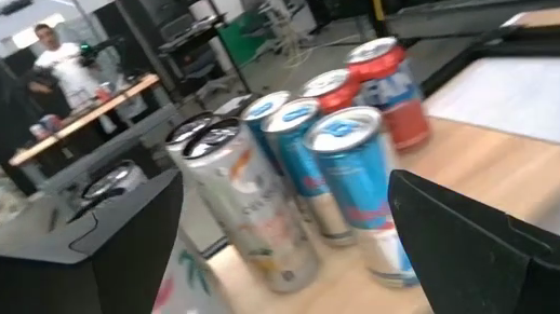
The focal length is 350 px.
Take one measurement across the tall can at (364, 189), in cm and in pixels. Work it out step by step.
Physical span ≈ 13.7 cm
Edge pixels: (337, 112), (398, 286)
Span in the image = √((398 − 337)² + (286 − 112)²) = 184 px
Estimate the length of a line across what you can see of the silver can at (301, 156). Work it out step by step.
Physical span ≈ 12.8 cm
Edge pixels: (287, 104), (323, 237)
Span in the image = √((323 − 287)² + (237 − 104)²) = 138 px
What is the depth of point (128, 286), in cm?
7.1
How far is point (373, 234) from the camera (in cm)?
24.0
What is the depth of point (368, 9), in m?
2.513
